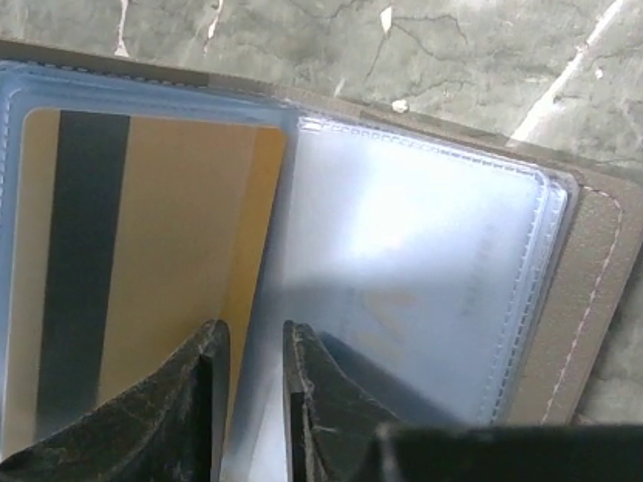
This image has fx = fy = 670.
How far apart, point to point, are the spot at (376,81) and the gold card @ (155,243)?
58 mm
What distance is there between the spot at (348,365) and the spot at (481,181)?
50 mm
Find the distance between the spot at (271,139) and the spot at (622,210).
74 mm
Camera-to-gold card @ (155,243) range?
142 mm
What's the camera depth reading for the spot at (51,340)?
133 mm
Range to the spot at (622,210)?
114 mm
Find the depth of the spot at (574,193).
118 mm
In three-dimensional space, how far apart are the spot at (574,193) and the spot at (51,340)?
103 mm
